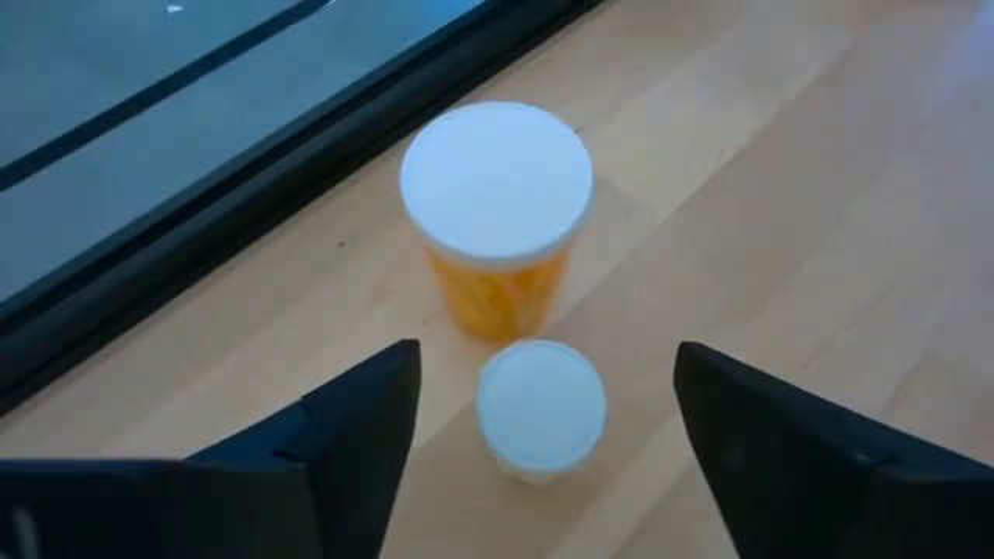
Operator: Reading the image from its top edge downward, does the small white-capped medicine bottle at [539, 410] come after the larger orange bottle at [497, 210]?
Robot: Yes
Operator: Starting a slow upward pan at the bottom of the picture, which would a viewer see before the other: the larger orange bottle at [497, 210] or the small white-capped medicine bottle at [539, 410]?
Robot: The small white-capped medicine bottle
